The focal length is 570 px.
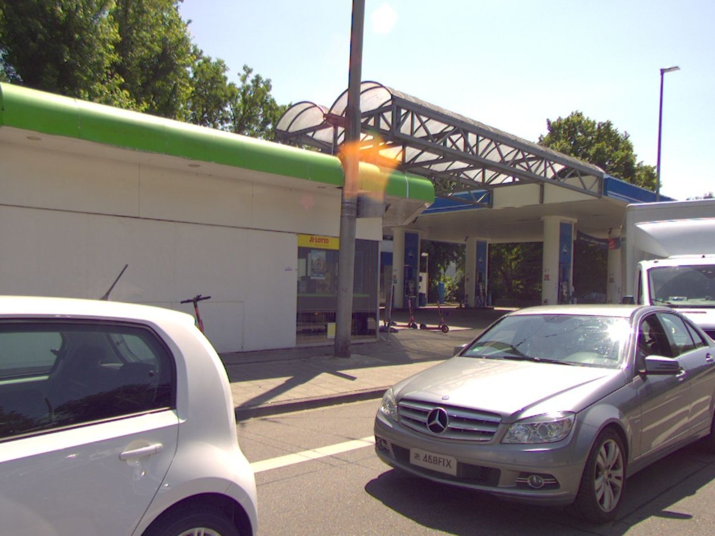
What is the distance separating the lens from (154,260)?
9.80 metres

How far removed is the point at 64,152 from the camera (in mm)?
8650

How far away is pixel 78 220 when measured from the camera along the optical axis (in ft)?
28.9

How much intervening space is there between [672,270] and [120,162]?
10281 mm

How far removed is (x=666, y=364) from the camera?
15.5ft

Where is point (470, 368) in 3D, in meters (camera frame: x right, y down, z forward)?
(0.92, 0.81, 4.91)

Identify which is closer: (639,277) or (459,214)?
(639,277)

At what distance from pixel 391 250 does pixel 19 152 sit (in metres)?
34.1

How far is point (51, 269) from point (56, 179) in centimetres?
138

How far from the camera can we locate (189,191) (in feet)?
33.8

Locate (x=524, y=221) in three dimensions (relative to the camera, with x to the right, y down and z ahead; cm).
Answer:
(847, -230, 3121)

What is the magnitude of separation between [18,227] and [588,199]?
21.0 m

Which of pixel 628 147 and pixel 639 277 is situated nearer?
pixel 639 277

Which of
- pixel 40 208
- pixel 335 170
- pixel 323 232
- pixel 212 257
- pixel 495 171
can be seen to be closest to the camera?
pixel 40 208

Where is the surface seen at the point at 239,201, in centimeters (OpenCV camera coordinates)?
(-234, -126, 1113)

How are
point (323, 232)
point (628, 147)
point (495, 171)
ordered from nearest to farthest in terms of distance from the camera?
point (323, 232)
point (495, 171)
point (628, 147)

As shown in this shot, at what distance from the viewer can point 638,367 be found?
4694mm

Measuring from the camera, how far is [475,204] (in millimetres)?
25870

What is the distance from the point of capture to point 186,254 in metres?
10.3

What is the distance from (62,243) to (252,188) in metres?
3.94

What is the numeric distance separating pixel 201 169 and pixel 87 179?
6.92ft

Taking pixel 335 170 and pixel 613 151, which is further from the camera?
pixel 613 151

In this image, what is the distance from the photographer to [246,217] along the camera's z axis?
11.2 metres
